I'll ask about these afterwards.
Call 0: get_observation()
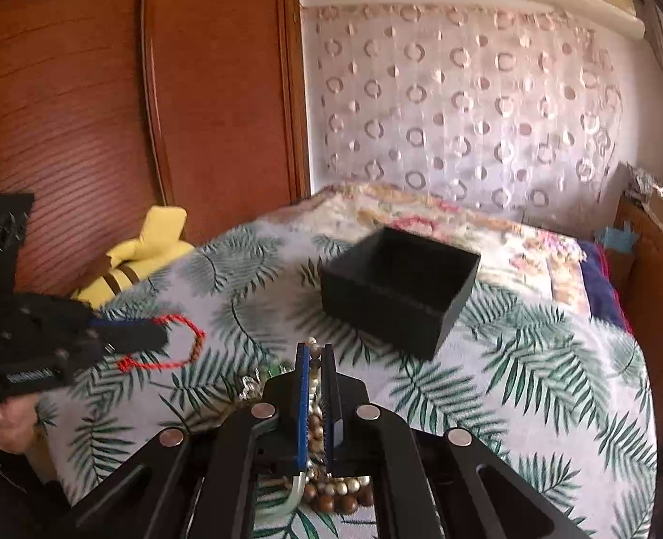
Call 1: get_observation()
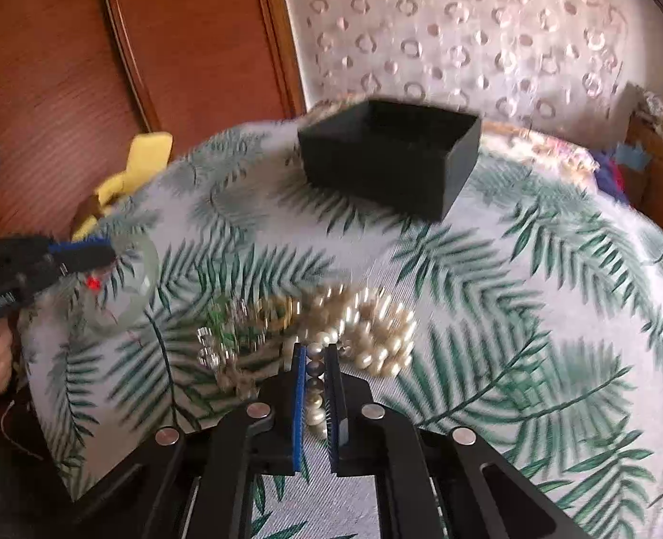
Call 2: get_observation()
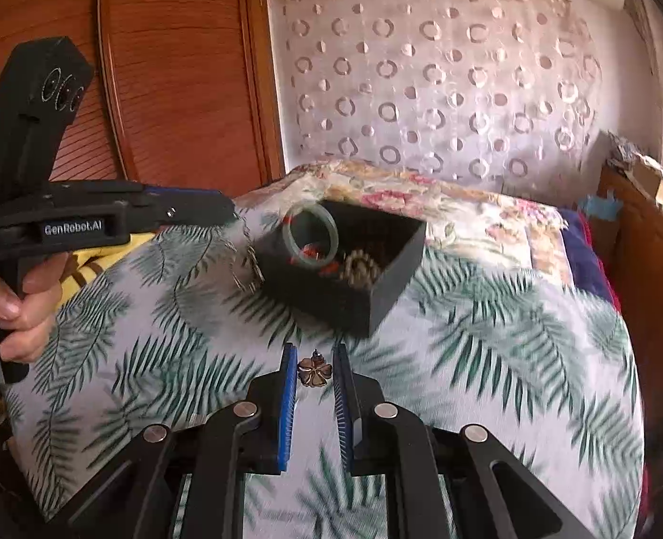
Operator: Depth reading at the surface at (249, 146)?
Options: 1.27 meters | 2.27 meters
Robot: 1.27 meters
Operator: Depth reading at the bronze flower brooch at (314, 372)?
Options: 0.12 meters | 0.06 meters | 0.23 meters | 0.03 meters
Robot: 0.12 meters
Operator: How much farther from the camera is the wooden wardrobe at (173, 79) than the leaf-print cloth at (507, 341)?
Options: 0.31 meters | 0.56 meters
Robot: 0.56 meters
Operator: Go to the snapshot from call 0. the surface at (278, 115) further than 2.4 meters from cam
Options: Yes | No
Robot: No
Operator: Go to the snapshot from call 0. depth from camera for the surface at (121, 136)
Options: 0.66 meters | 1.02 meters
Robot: 0.66 meters
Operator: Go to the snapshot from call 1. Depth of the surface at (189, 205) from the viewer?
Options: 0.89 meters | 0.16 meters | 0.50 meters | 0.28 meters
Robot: 0.28 meters
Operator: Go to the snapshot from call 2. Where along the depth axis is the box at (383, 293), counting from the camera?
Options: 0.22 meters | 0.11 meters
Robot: 0.22 meters
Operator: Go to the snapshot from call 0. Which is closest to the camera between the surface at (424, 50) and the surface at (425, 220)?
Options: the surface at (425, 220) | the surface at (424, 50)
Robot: the surface at (425, 220)
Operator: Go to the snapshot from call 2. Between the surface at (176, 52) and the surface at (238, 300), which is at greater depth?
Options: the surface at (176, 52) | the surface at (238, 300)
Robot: the surface at (176, 52)
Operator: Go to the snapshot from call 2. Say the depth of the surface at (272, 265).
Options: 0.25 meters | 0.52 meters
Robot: 0.25 meters
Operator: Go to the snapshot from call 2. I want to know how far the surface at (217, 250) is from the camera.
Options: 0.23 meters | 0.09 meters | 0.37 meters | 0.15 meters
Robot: 0.37 meters
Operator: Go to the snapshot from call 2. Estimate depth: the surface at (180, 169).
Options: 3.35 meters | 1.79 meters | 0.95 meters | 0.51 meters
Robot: 0.95 meters
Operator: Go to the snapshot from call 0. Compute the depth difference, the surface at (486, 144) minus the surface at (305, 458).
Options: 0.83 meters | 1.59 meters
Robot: 1.59 meters
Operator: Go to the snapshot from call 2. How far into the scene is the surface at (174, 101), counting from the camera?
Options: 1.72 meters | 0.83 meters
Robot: 0.83 meters
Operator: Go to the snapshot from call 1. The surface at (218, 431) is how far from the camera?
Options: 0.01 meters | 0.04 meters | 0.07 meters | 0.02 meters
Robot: 0.07 meters
